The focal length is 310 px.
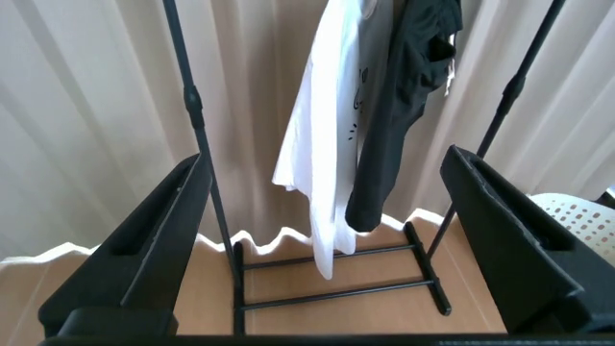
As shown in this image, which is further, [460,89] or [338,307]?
[338,307]

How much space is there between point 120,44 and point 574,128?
4.840ft

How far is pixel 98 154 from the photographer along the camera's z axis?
3.088 ft

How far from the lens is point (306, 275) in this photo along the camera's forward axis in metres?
1.246

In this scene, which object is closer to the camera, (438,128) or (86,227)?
(438,128)

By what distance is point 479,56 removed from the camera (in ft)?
2.916

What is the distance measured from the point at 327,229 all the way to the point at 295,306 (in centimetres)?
55.9

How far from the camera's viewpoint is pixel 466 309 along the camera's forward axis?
1124 millimetres

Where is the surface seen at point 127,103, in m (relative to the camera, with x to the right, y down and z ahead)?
(-0.474, -0.183, 0.824)

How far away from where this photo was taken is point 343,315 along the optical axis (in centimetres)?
112.1

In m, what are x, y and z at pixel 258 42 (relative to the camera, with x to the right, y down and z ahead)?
(-0.114, -0.308, 0.743)

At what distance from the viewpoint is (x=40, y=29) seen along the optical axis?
67.0 centimetres

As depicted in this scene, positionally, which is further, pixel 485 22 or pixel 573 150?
pixel 573 150

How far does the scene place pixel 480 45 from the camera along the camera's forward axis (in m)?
0.841

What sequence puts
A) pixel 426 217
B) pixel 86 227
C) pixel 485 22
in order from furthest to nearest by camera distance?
pixel 426 217
pixel 86 227
pixel 485 22

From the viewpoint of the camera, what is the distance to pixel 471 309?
3.686 ft

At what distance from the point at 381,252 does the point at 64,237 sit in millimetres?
1279

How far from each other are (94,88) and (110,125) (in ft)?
0.385

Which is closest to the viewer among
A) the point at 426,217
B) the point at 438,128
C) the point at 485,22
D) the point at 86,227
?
the point at 485,22

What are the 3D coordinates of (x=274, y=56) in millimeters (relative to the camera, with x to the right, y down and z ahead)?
(-79, -288, 777)

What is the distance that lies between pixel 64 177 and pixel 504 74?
4.633ft

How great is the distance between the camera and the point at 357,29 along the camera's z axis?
0.527m

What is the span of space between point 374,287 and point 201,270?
699mm
